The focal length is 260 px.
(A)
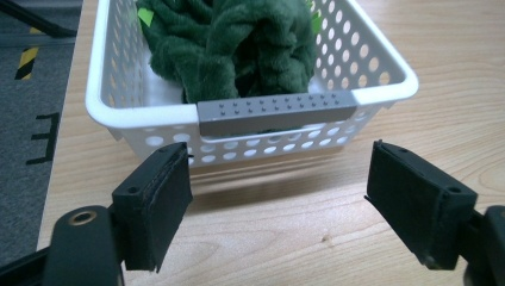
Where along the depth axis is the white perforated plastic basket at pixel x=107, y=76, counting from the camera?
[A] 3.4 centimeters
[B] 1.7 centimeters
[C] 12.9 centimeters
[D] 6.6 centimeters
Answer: C
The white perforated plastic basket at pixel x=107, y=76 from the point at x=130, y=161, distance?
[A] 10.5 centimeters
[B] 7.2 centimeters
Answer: B
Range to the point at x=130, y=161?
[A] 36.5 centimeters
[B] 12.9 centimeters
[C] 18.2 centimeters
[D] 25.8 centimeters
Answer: C
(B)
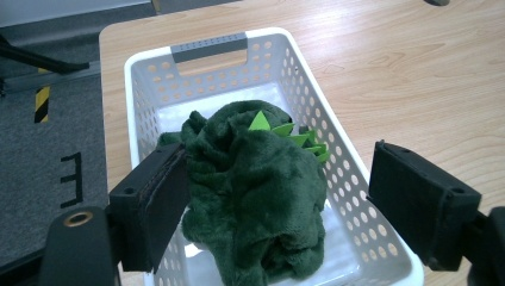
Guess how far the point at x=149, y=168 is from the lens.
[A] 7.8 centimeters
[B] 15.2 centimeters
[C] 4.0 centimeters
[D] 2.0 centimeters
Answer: A
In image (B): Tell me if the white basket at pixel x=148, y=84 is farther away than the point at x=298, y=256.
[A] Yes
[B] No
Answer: A
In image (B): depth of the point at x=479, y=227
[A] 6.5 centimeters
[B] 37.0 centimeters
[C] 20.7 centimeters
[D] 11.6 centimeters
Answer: A
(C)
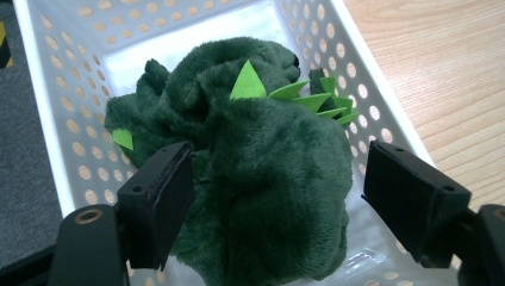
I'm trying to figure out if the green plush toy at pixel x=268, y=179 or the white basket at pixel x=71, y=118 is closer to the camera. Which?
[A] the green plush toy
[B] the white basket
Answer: A
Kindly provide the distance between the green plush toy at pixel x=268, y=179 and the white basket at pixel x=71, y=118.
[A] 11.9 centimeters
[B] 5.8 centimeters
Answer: A
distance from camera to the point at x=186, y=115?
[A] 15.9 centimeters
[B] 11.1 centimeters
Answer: A
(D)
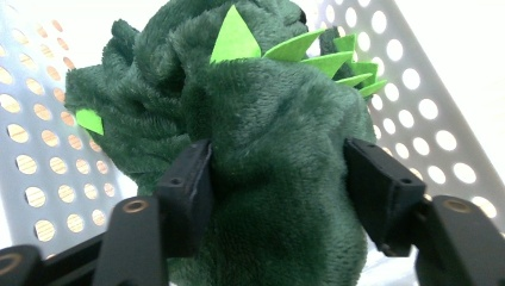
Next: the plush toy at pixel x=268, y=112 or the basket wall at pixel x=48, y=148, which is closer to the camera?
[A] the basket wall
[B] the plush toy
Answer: B
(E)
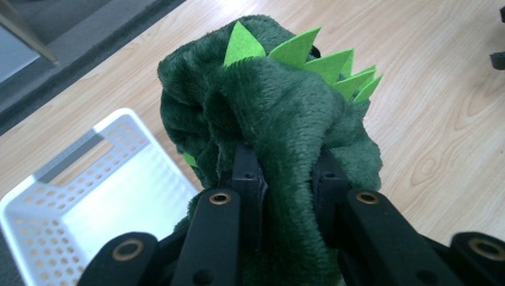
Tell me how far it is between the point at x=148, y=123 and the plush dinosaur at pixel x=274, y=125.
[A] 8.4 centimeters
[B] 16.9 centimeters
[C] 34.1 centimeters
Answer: C
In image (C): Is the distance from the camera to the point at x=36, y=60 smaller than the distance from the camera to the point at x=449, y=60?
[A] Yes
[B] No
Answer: A
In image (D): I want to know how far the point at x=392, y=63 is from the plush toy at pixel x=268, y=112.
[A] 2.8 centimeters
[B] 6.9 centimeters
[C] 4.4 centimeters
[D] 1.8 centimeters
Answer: B
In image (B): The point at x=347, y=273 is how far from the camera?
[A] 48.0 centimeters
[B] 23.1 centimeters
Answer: B
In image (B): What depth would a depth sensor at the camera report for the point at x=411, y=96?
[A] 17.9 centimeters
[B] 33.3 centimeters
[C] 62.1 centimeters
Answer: B
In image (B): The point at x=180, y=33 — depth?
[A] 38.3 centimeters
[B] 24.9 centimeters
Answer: A
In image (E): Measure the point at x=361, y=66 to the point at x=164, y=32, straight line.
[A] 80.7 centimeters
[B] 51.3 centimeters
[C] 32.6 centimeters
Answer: C
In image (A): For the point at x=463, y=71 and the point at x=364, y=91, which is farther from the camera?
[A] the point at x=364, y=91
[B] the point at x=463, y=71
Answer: B
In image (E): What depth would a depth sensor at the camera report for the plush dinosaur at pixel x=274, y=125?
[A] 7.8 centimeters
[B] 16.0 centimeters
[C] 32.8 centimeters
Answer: A
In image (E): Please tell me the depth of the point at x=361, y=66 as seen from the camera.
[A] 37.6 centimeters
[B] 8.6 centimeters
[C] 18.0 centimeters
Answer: A
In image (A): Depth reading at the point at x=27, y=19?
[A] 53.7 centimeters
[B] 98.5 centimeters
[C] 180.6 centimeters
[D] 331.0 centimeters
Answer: B
